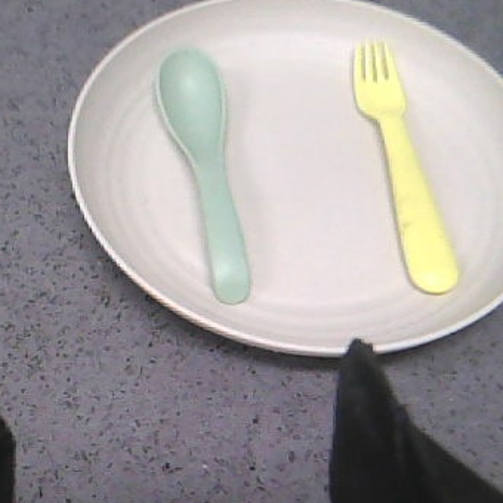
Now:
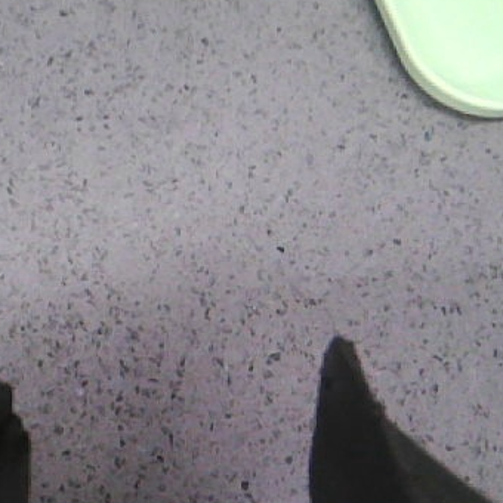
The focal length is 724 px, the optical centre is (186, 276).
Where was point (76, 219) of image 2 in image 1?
hidden
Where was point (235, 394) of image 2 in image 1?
out of view
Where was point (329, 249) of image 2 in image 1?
out of view
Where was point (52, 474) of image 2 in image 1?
out of view
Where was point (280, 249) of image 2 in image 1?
out of view
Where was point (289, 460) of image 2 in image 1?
out of view
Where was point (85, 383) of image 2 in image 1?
out of view
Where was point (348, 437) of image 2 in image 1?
on the gripper
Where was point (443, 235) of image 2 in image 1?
out of view
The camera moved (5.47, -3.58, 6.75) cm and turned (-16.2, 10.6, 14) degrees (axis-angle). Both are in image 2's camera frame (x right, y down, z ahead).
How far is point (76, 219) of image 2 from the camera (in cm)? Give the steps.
In image 1: hidden, so can't triangulate
Depth by eye ~ 24.5 cm
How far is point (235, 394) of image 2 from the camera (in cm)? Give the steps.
In image 1: out of view, so can't triangulate
Depth by eye ~ 23.1 cm
